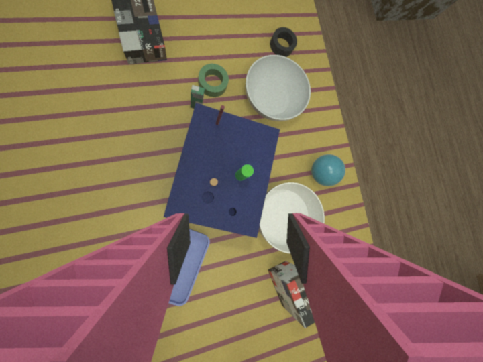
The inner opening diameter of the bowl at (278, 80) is 114mm.
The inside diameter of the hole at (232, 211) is 11mm.
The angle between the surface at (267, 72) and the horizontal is 46°.
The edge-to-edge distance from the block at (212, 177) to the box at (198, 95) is 24mm.
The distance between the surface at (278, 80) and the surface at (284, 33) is 93mm.
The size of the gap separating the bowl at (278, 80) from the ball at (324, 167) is 82mm.
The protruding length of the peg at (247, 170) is 41mm.
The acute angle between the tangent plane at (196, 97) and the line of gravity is 0°.
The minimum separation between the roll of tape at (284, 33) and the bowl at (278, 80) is 32mm.
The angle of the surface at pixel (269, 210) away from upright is 90°.
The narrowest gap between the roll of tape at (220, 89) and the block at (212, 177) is 54mm.
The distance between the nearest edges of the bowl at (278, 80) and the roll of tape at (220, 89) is 30mm.
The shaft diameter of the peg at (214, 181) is 10mm.
